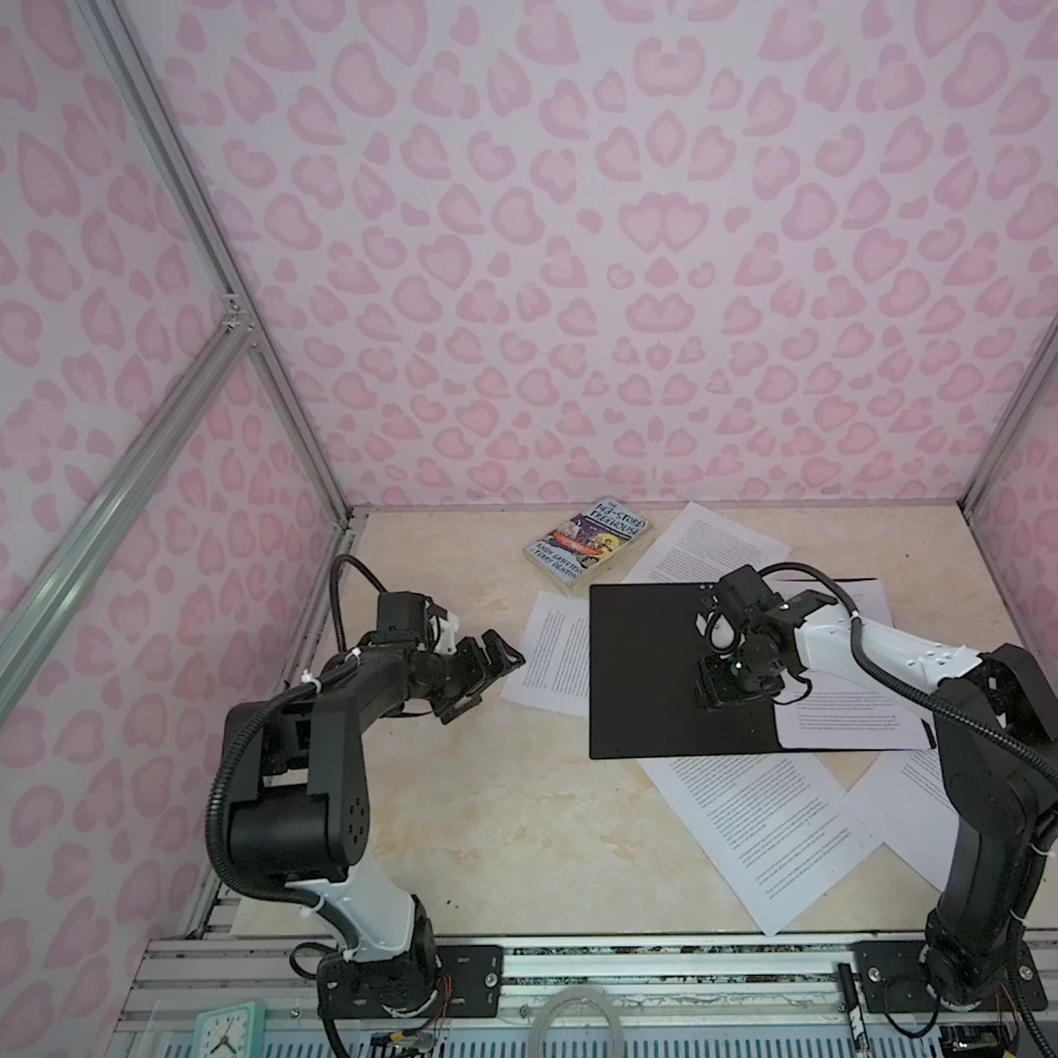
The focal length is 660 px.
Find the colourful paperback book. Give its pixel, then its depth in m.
(592, 536), 1.155 m
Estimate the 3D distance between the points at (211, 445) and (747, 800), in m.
0.873
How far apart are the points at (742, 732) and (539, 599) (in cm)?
39.2
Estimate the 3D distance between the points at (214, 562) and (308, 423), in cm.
30.3
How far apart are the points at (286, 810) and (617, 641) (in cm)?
61.3
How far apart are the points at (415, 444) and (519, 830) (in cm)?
67.5
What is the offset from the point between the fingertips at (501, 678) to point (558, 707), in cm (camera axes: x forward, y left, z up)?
1.5, -8.2, -4.5
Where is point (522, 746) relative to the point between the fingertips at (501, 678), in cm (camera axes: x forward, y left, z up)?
-2.1, -3.4, -9.3
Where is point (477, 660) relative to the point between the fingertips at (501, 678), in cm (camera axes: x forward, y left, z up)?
-10.2, 1.2, 4.1
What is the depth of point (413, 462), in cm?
119.3
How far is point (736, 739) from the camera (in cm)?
94.8
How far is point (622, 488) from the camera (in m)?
1.242
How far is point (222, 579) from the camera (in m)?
0.943
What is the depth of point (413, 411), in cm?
110.7
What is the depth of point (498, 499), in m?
1.261
